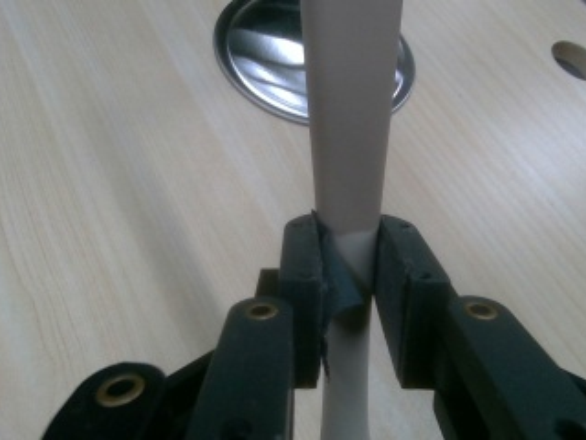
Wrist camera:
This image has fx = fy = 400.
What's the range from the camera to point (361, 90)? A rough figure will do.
0.07 m.
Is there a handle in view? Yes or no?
Yes.
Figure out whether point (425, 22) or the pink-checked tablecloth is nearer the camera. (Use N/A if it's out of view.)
N/A
